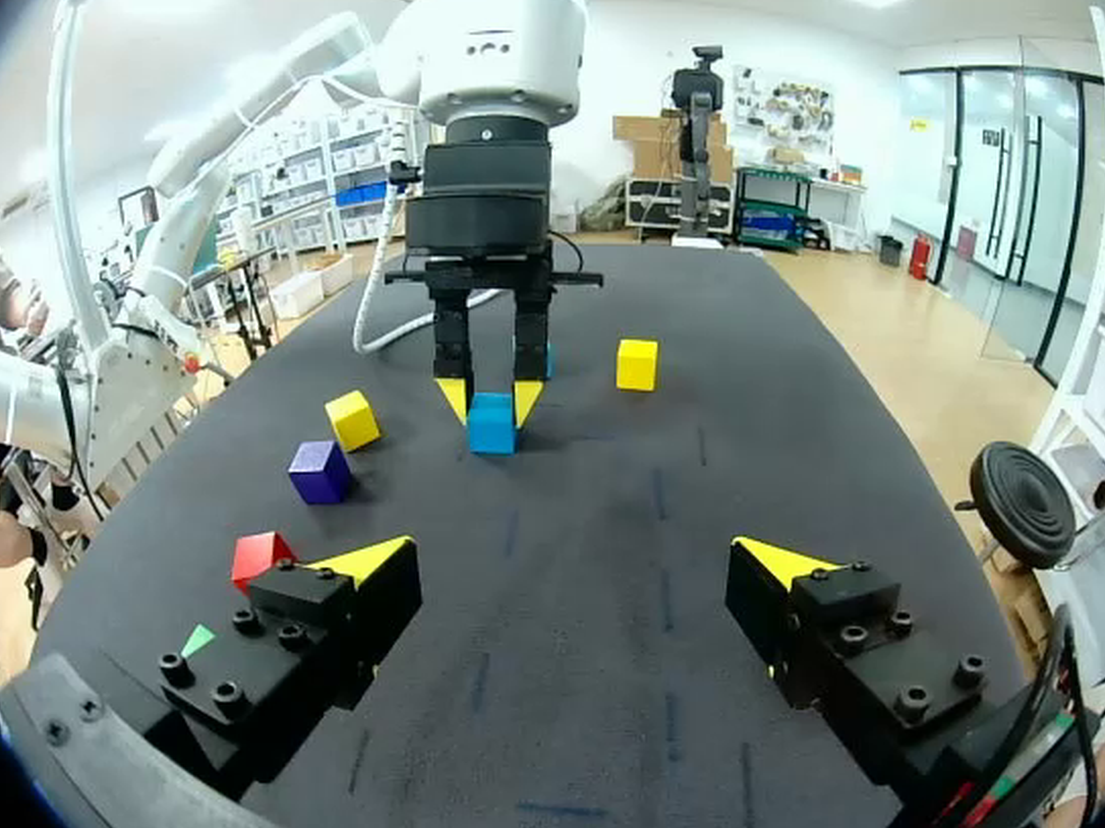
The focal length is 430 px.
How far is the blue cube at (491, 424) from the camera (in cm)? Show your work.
Real span ~ 4.0 cm
Endpoints: (491, 393), (491, 452)
Span in pixels = 452 - 393 = 59 px
Depth = focal length * real span / span in pixels = 430 * 4.0 / 59 = 29.2 cm
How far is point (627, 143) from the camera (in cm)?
372.3
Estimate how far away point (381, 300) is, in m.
0.541
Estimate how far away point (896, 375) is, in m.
1.784
